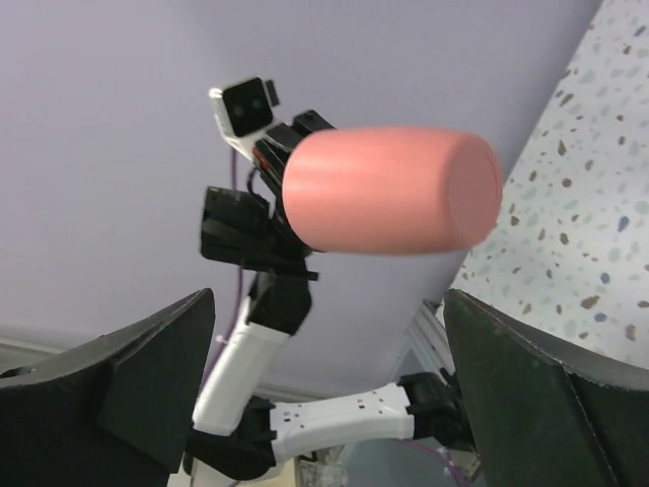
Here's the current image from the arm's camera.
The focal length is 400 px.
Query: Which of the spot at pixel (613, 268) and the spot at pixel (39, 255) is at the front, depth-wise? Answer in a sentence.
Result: Of the spot at pixel (613, 268) and the spot at pixel (39, 255), the shallower in depth is the spot at pixel (613, 268).
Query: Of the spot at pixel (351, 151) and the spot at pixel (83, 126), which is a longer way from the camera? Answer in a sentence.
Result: Seen from the camera, of the spot at pixel (351, 151) and the spot at pixel (83, 126) the further one is the spot at pixel (83, 126).
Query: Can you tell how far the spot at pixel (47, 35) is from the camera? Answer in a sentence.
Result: The spot at pixel (47, 35) is at a depth of 556 millimetres.
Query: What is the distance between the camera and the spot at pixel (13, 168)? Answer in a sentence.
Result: By my estimate, the spot at pixel (13, 168) is 613 millimetres from the camera.
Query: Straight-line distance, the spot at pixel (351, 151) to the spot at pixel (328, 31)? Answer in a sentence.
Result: The distance from the spot at pixel (351, 151) to the spot at pixel (328, 31) is 509 millimetres.
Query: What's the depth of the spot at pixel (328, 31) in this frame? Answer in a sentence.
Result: From the viewpoint of this photo, the spot at pixel (328, 31) is 620 millimetres away.
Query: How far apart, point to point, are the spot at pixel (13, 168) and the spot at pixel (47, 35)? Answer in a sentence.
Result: As the crow flies, the spot at pixel (13, 168) to the spot at pixel (47, 35) is 208 millimetres.
